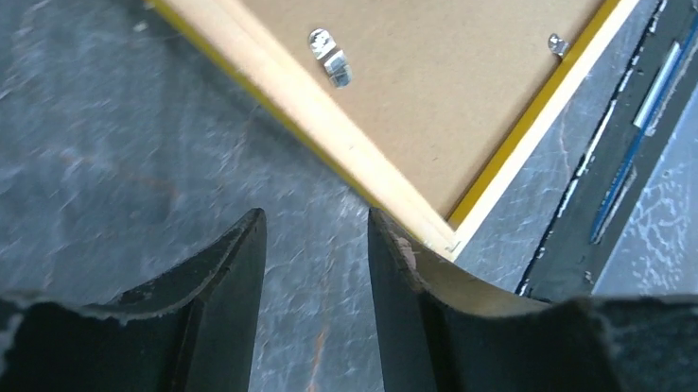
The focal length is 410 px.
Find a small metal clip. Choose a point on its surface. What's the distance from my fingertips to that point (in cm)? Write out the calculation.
Where the fingertips would meet: pixel (314, 217), depth ≈ 14.9 cm
Small metal clip: pixel (329, 54), depth ≈ 14.6 cm
Ahead = object depth - fingertip depth = 14.6 - 14.9 = -0.3 cm
Right of the fingertips ≈ 0.5 cm
Down from the fingertips ≈ -5.9 cm
Total distance = √(ahead² + right² + down²) = √((-0.3)² + 0.5² + (-5.9)²) = 5.9 cm
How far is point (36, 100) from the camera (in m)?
0.114
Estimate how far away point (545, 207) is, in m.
0.284
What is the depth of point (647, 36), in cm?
28.6
